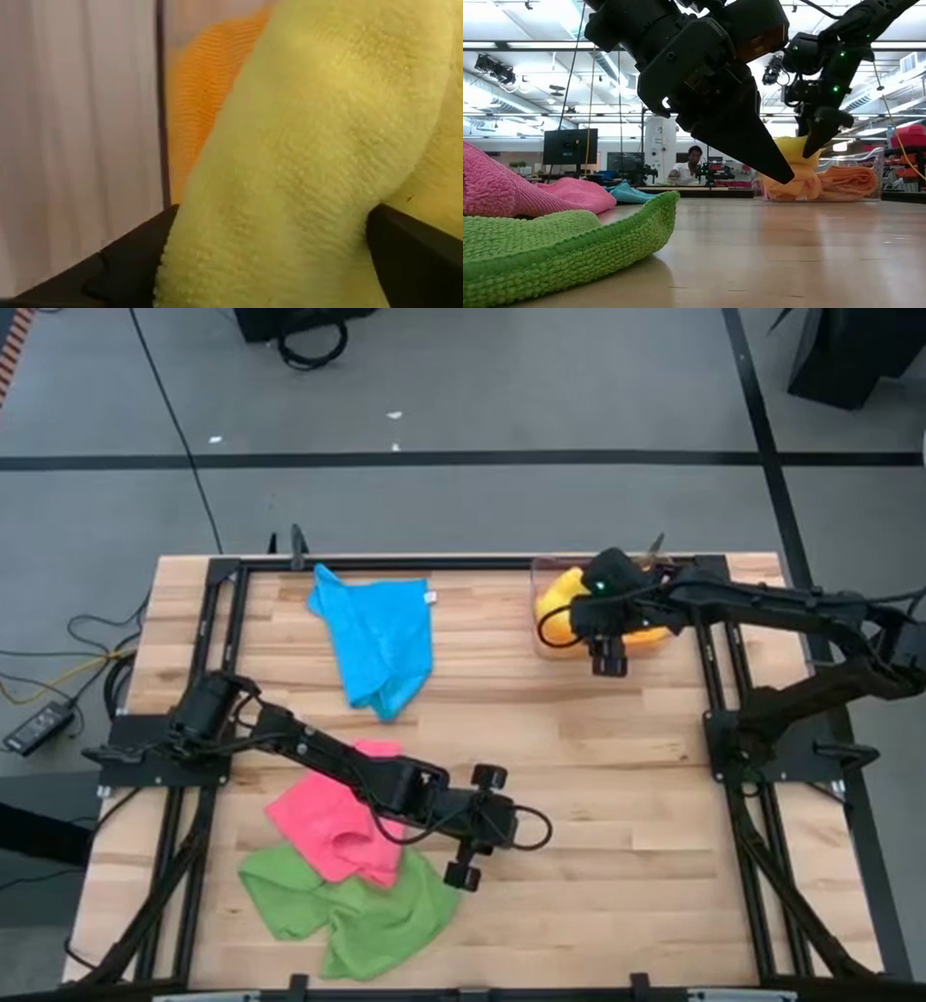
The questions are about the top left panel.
Query: What lateral and vertical jog brings the TCP onto the line toward the yellow towel @ (368, 141)? Reply in plain English.
Result: Aiming the tool tip at the yellow towel @ (368, 141) without moving forward requires 1.9 cm right and 2.6 cm up.
